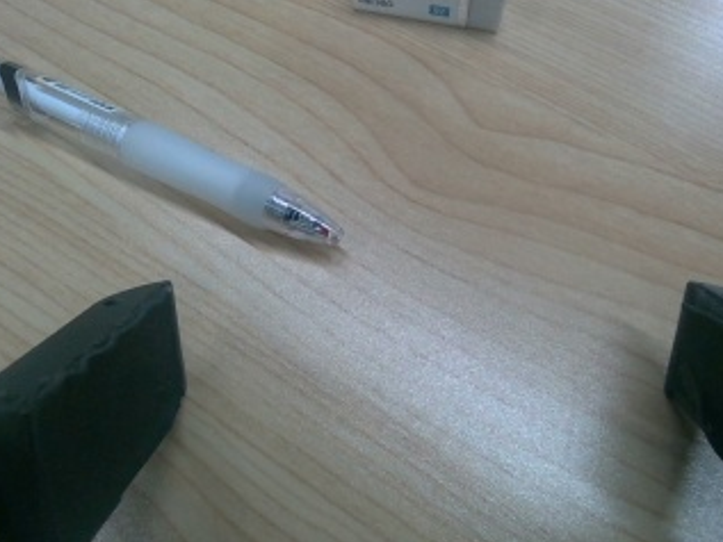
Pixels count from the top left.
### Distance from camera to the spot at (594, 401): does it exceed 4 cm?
Yes.

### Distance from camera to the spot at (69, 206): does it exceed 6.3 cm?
Yes.

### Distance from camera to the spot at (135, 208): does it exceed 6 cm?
Yes.

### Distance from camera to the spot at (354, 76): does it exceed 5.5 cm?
Yes.

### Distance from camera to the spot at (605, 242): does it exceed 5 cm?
Yes.

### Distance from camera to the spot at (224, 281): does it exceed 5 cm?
Yes.

